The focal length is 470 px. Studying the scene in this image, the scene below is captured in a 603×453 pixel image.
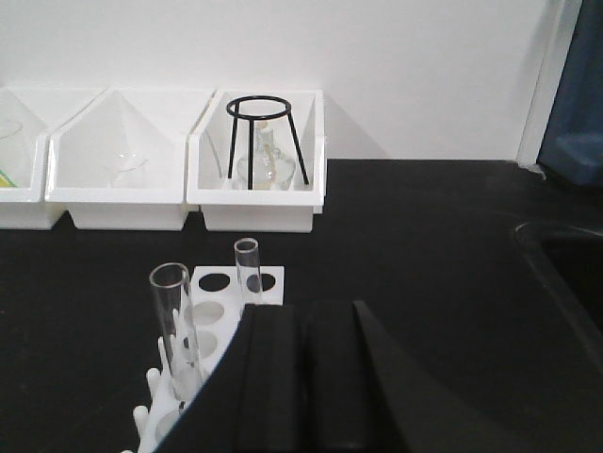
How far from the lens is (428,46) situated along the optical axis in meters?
0.654

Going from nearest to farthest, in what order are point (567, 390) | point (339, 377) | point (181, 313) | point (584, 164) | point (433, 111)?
point (339, 377) < point (181, 313) < point (567, 390) < point (584, 164) < point (433, 111)

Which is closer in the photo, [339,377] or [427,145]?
[339,377]

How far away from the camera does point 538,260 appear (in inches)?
20.59

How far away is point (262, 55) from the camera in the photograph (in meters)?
0.663

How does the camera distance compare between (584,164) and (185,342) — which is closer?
(185,342)

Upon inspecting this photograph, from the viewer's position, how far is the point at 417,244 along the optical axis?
0.545 meters

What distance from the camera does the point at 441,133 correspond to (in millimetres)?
719

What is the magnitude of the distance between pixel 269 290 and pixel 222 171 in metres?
0.350

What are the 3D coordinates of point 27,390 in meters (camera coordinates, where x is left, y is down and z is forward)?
(0.218, 0.143, 0.377)

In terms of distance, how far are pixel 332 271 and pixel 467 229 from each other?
0.186 metres

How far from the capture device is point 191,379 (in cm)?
25.3

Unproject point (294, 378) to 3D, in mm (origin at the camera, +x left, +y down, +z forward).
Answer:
(1, 29, 82)

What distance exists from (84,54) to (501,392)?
660mm

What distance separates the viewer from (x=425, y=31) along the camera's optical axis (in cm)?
64.3

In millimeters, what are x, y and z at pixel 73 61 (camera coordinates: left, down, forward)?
(325, -213, 674)

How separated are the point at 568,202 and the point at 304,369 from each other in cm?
64.4

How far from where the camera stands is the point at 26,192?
523 mm

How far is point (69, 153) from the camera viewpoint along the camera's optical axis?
1.811 feet

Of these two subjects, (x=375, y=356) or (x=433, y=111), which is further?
(x=433, y=111)

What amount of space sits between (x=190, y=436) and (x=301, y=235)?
494 millimetres

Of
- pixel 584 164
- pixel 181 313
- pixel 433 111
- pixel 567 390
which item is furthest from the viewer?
pixel 433 111

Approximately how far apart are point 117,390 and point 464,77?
0.587m
